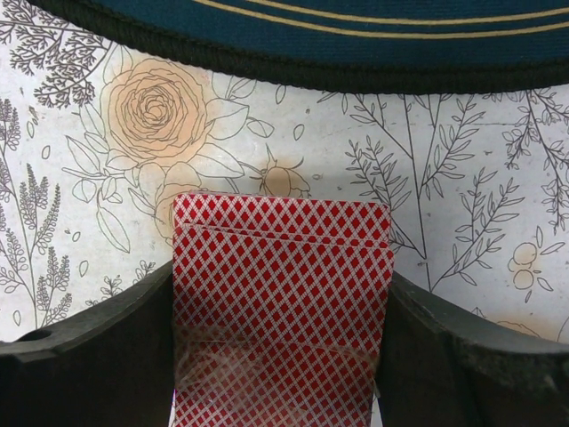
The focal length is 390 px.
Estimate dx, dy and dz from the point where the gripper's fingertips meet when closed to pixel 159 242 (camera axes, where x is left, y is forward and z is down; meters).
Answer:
(0.046, 0.003, -0.008)

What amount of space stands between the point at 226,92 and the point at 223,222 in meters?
0.06

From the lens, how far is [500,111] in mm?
145

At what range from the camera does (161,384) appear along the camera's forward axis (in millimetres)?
91

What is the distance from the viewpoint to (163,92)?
144 millimetres

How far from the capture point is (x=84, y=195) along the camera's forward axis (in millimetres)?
149

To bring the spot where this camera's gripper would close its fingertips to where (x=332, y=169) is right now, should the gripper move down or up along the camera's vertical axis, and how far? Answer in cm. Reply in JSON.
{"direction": "up", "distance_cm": 3.7}

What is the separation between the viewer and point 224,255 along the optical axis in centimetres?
11.0

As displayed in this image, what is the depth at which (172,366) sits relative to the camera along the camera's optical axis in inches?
3.92

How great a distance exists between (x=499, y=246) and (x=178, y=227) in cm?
12.3

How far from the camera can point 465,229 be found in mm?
151

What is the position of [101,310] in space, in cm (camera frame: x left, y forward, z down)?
(4.4, 9.0, 2.3)

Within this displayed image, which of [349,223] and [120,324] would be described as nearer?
[120,324]

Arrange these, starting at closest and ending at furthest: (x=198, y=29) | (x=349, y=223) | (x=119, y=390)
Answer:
(x=119, y=390)
(x=349, y=223)
(x=198, y=29)

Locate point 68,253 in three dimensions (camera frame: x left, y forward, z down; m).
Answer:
(0.088, 0.153, 0.016)

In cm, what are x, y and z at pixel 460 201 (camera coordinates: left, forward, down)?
(-6.8, 15.0, -0.5)

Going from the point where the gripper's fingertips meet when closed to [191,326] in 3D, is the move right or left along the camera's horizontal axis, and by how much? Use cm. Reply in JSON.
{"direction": "left", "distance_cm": 2.4}

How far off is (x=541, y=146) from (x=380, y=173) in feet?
0.20

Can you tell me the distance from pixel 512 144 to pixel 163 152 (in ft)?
0.44

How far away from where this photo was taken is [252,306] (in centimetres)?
11.2

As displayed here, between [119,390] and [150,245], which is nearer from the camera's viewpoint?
[119,390]

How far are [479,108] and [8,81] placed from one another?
0.585 feet

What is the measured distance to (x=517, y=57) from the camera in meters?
0.14

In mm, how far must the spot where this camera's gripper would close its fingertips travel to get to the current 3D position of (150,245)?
50

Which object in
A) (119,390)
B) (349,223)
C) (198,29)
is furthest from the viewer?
(198,29)
